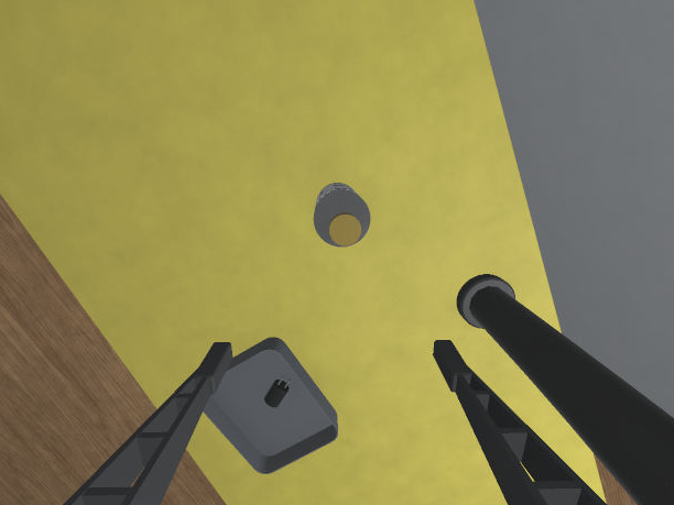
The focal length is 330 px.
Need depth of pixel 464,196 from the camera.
Approx. 0.501 m.
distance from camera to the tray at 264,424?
Approx. 0.595 m.
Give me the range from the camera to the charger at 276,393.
Approx. 0.546 m.
